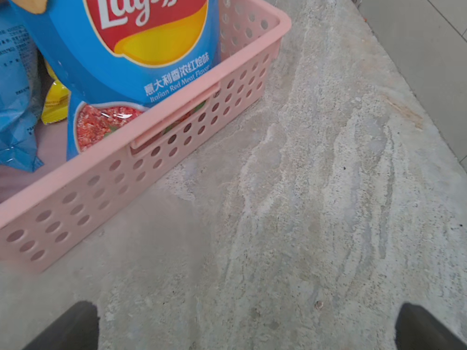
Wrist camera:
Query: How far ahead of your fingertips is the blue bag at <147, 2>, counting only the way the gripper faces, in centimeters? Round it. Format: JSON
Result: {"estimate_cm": 12}
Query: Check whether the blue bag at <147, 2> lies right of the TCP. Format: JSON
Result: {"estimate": false}
